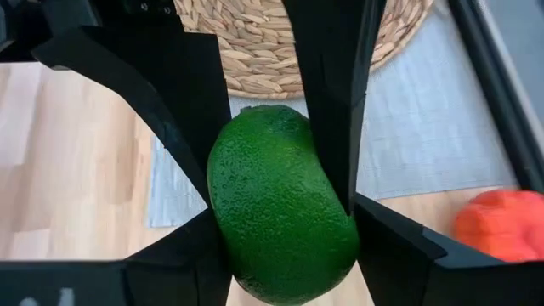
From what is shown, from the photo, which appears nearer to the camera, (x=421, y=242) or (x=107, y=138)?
(x=421, y=242)

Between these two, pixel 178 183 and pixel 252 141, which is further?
pixel 178 183

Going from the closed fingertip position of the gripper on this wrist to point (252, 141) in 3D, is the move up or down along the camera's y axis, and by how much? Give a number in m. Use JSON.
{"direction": "up", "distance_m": 0.023}

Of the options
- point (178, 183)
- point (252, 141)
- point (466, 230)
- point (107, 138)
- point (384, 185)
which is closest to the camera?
point (252, 141)

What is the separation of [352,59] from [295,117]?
0.093ft

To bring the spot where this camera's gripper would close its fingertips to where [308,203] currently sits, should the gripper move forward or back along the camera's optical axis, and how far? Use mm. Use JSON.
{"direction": "back", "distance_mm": 29}

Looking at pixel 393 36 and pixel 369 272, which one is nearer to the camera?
pixel 369 272

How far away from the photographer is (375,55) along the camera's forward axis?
30.5 centimetres

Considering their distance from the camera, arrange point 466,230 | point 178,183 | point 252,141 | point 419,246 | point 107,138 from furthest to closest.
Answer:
point 107,138 → point 178,183 → point 466,230 → point 252,141 → point 419,246

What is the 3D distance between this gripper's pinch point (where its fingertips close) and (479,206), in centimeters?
19.5

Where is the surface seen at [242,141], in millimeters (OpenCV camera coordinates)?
(-9, -4, 86)

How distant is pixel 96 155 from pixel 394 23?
1.232 ft

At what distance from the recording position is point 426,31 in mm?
319

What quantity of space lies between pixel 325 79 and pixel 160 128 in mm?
61

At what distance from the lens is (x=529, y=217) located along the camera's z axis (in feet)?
0.67

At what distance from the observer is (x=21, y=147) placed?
1.088 ft

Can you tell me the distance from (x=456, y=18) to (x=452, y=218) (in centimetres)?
23.2

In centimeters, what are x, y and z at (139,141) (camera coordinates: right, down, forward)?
(-15.0, -1.5, 31.6)

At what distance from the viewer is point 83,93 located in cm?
34.6

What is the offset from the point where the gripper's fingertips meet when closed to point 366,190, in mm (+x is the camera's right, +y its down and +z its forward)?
(85, 17, 164)

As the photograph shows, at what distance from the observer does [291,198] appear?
8.0 centimetres

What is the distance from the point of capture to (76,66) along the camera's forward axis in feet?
0.30

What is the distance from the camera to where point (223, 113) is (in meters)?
0.12

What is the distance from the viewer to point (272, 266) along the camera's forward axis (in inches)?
3.20

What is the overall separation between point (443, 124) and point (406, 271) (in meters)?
0.27

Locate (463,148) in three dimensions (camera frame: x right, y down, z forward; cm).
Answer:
(19.5, -0.7, 27.5)

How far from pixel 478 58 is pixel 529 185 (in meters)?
0.14
